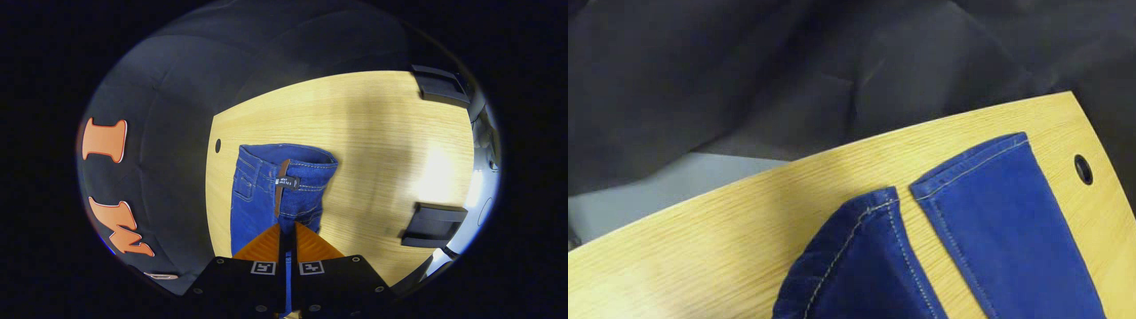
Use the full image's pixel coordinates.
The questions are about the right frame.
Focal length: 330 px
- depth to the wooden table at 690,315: 17 cm
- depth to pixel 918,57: 67 cm
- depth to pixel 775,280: 21 cm
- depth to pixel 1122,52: 41 cm
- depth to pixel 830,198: 25 cm
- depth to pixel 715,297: 19 cm
